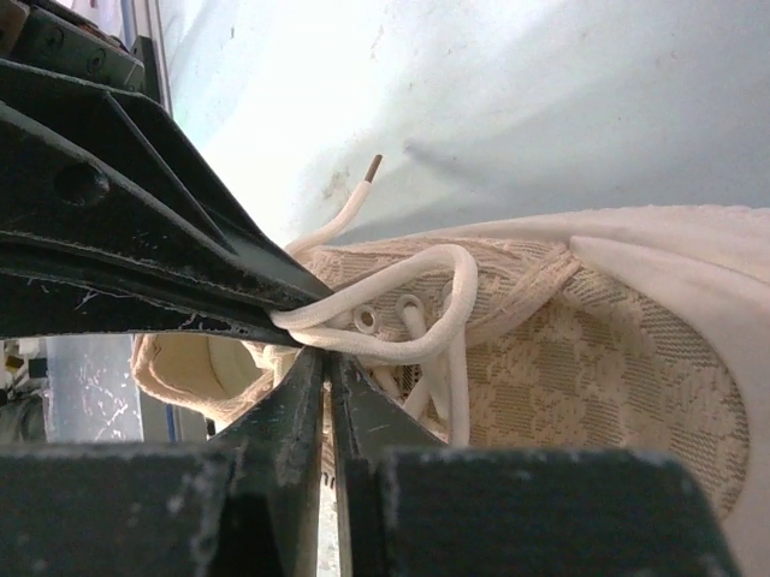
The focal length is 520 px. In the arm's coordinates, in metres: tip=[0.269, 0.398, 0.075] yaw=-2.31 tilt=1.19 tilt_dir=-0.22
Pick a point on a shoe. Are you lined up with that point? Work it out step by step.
Shoe: pixel (629, 321)
Spot straight below the gripper: (466, 342)
Error right in the picture ≈ 0.075 m
Error up in the picture ≈ 0.009 m
Picture right, in the arm's axes = (cos(yaw), sin(yaw)) = (cos(-2.31), sin(-2.31)) = (-0.674, -0.739)
Picture up, in the arm's axes = (-sin(yaw), cos(yaw)) = (0.739, -0.674)
Move = error right · picture right + error up · picture up = 0.075 · (-0.674, -0.739) + 0.009 · (0.739, -0.674) = (-0.044, -0.061) m
Goal = tip + move = (0.269, 0.398) + (-0.044, -0.061) = (0.225, 0.337) m
Length of the move = √((-0.044)² + (-0.061)²) = 0.075 m
Lined up (within 0.02 m)? 0.075 ≥ 0.02, so no
